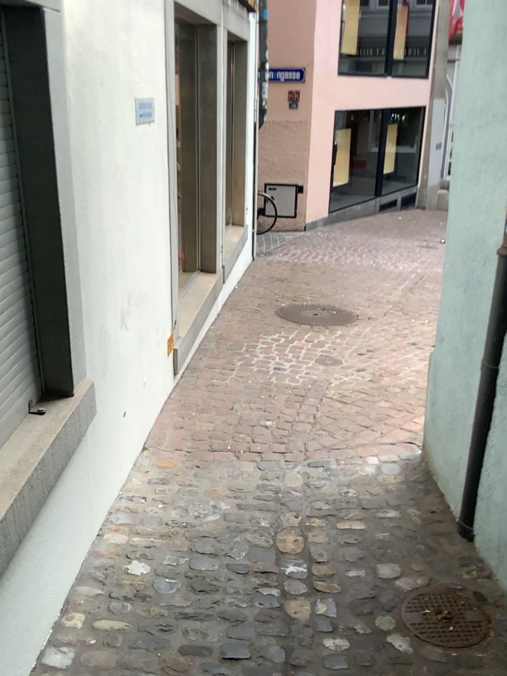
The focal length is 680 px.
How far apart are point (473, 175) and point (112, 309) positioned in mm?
1436

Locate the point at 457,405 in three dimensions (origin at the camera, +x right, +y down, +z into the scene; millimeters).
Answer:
(849, 280, 2857)

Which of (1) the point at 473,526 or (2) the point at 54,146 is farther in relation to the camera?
(1) the point at 473,526

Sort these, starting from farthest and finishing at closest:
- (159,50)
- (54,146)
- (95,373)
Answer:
(159,50) → (95,373) → (54,146)

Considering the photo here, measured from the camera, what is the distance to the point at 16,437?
1.93 meters

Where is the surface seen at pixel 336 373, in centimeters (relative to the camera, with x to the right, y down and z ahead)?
(53, 23, 443)

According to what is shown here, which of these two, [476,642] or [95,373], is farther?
[95,373]

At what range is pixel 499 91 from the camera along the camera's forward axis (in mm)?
2322

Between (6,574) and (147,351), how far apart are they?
175 centimetres

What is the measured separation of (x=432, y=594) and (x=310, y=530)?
21.2 inches

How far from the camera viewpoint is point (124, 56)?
2551mm

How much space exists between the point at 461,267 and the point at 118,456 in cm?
160

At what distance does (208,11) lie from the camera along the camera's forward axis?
14.4 ft

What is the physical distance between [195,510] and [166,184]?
176cm

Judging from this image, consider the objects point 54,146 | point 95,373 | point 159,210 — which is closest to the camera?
point 54,146

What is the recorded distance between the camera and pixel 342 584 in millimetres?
2378

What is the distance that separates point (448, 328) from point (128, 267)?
1.40 metres

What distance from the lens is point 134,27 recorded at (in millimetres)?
2797

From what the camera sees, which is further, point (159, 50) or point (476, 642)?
point (159, 50)

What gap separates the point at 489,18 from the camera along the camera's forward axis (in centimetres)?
225

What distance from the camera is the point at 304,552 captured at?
2552mm

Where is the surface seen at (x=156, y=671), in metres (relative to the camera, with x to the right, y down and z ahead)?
(-0.28, 0.95, 1.95)

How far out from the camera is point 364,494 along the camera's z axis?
9.72 feet
